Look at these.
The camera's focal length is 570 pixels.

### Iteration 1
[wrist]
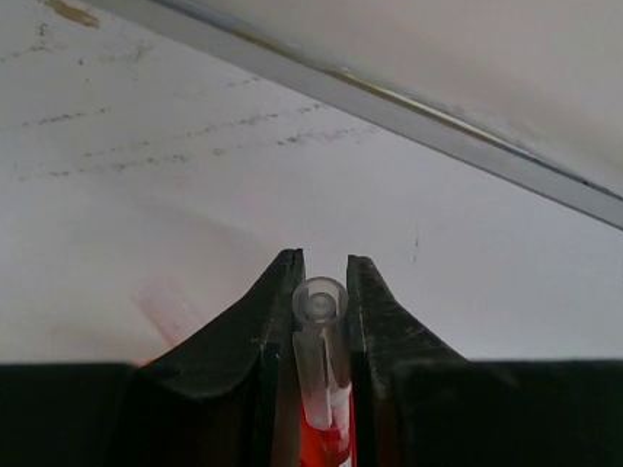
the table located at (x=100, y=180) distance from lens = 12.3 inches
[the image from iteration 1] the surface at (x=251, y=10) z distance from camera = 13.8 inches
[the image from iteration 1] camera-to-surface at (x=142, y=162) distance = 12.6 inches

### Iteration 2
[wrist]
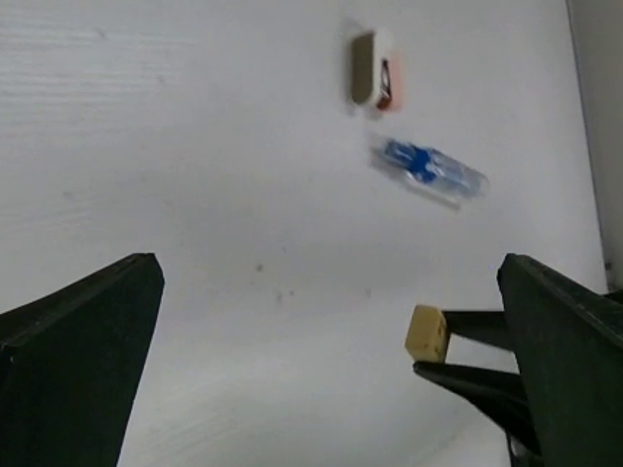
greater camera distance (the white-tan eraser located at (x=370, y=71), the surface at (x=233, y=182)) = The white-tan eraser located at (x=370, y=71)
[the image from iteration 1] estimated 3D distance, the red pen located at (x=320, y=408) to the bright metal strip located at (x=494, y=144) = 11.4 inches
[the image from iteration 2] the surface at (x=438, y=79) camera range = 20.9 inches

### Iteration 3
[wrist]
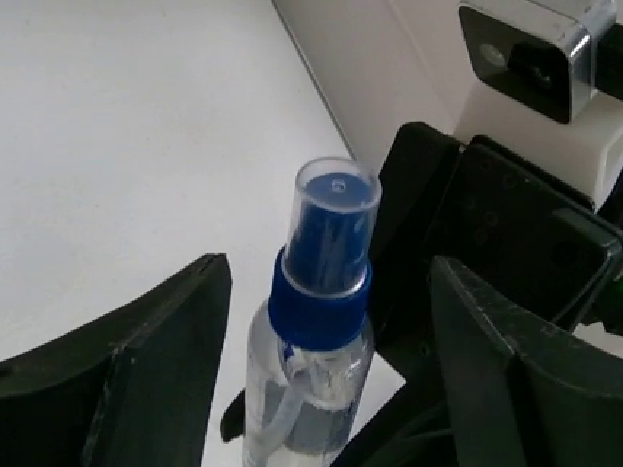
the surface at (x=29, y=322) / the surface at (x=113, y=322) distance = 13.3 inches
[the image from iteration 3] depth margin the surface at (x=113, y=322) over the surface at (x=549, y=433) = 1.6 inches
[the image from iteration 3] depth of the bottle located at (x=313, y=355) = 5.3 inches
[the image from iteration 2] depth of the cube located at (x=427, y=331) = 10.1 inches
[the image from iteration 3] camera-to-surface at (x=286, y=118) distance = 30.1 inches
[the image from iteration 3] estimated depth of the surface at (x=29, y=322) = 15.7 inches
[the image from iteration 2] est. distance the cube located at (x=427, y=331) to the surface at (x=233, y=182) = 7.0 inches
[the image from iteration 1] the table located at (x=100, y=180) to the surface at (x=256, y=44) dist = 5.1 inches
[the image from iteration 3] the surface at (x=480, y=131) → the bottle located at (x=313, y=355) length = 4.4 inches
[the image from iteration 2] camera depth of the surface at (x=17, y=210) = 11.6 inches
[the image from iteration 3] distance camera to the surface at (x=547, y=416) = 2.4 inches
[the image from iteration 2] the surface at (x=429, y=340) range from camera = 10.1 inches
